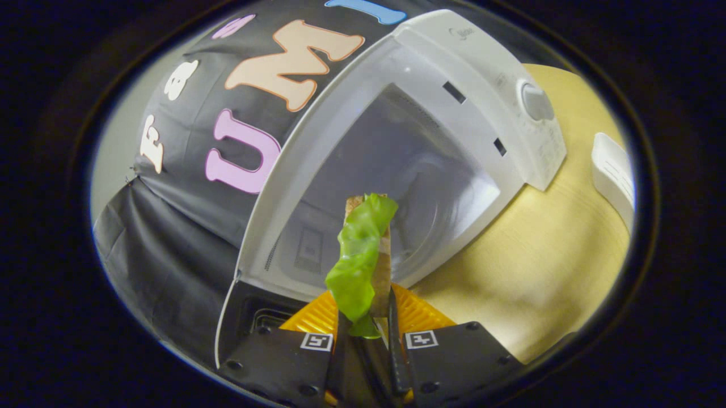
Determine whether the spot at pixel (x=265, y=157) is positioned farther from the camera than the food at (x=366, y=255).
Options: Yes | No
Yes
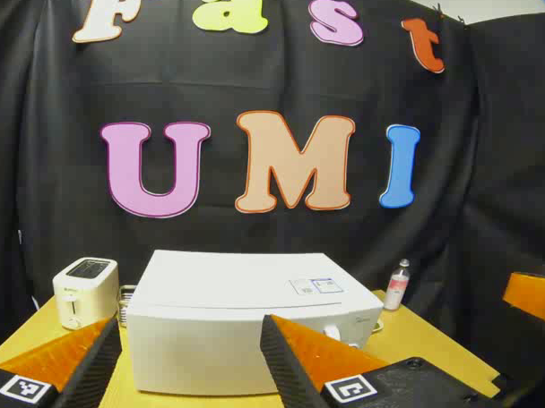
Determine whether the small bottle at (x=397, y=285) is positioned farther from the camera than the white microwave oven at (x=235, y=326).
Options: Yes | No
Yes
